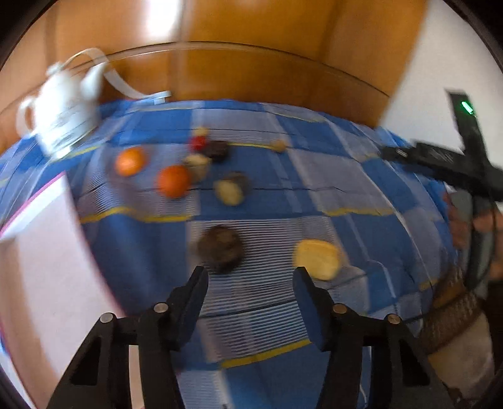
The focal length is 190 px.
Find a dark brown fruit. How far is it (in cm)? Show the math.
Location: (220, 249)
Endpoints: (203, 261), (239, 236)
Size in pixels = √((239 − 203)² + (261 − 236)²) = 44 px
Actual size ≈ 4.0 cm
Distance from the camera = focal length × actual size ÷ size in pixels = 190 × 4.0 ÷ 44 = 17.3 cm
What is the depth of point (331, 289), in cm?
17.3
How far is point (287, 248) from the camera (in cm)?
20.7
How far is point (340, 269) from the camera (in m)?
0.20
